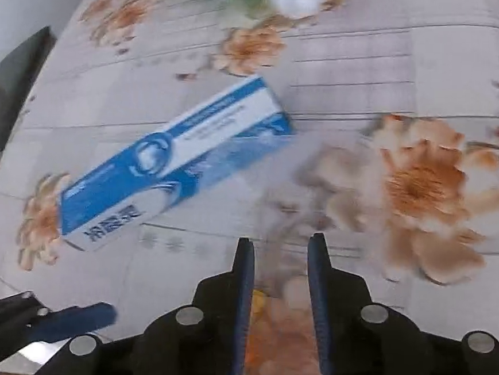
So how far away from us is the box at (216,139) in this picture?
23.9 cm
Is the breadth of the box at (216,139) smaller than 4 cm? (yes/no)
no
